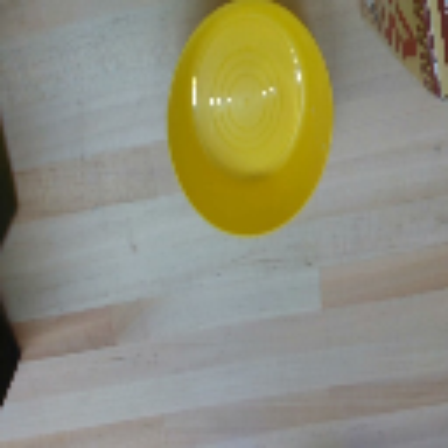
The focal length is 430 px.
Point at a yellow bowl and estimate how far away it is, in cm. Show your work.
Position in the image: (250, 106)
Endpoints: (169, 117), (330, 117)
Size in pixels = 330 - 169 = 161 px
Physical size ≈ 12.3 cm
Distance from the camera = focal length · physical size / size in pixels = 430 · 12.3 / 161 = 32.9 cm
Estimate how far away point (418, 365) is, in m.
0.438
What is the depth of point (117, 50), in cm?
33.7
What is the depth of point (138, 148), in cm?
36.2
